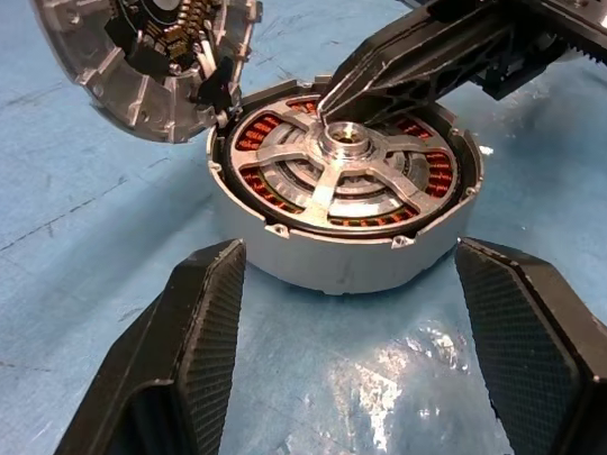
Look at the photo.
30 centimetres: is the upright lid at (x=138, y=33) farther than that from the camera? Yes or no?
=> no
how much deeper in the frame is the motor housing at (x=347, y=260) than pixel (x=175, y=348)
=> In this image, the motor housing at (x=347, y=260) is behind pixel (x=175, y=348) by roughly 5.9 centimetres.
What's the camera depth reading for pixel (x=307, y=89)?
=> The camera depth at pixel (x=307, y=89) is 17.6 centimetres.
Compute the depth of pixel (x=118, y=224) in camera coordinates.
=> By my estimate, pixel (x=118, y=224) is 16.3 centimetres from the camera.
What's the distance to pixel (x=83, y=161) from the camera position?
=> The distance from the camera to pixel (x=83, y=161) comes out to 18.7 centimetres.
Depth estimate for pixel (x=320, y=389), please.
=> Pixel (x=320, y=389) is at a depth of 12.2 centimetres.
